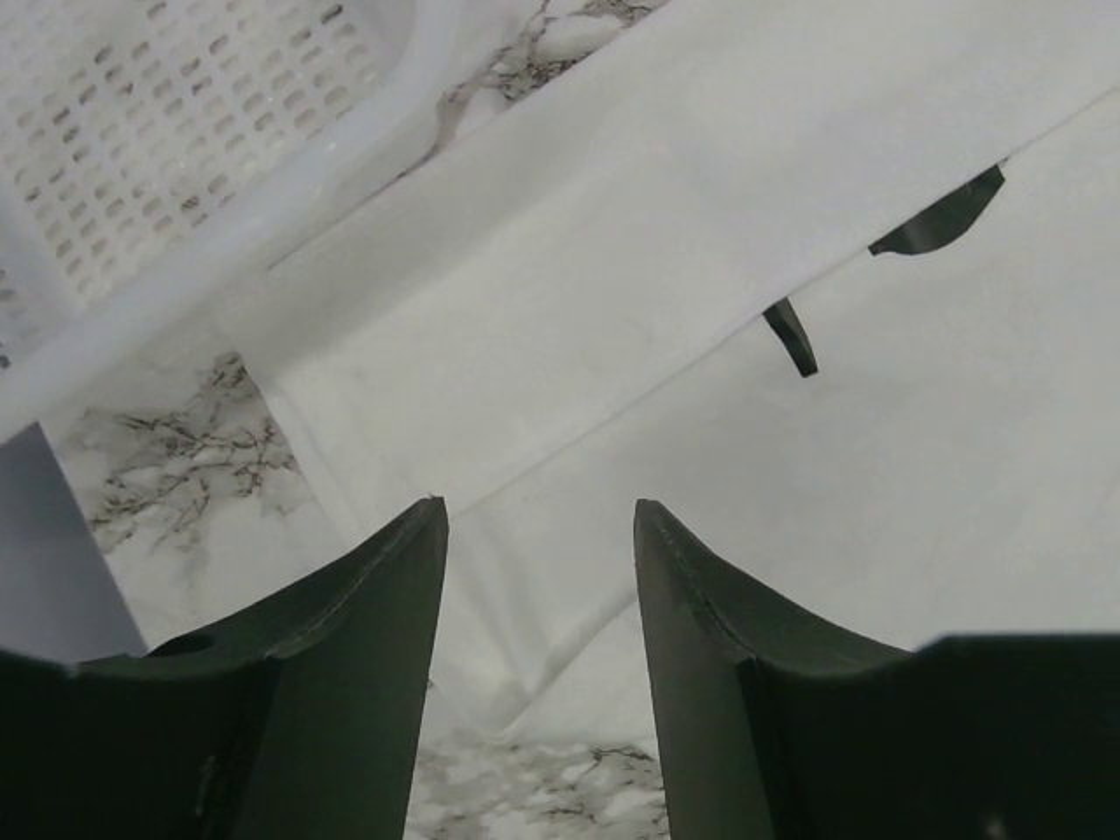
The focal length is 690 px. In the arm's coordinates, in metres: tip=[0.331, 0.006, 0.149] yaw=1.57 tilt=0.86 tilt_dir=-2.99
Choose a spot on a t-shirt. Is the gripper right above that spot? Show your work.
T-shirt: pixel (700, 298)
Going straight down, the gripper lands at: (604, 465)
Gap right in the picture ≈ 0.038 m
Gap up in the picture ≈ 0.065 m
Picture right, in the arm's axes = (cos(yaw), sin(yaw)) = (cos(1.57), sin(1.57)) = (0.001, 1.000)
Picture up, in the arm's axes = (-sin(yaw), cos(yaw)) = (-1.000, 0.001)
Move = gap right × picture right + gap up × picture up = 0.038 × (0.001, 1.000) + 0.065 × (-1.000, 0.001) = (-0.065, 0.038) m
Target = tip + move = (0.331, 0.006) + (-0.065, 0.038) = (0.266, 0.044) m
Length of the move = √((-0.065)² + 0.038²) = 0.075 m
Lined up (within 0.02 m)? 0.075 ≥ 0.02, so no
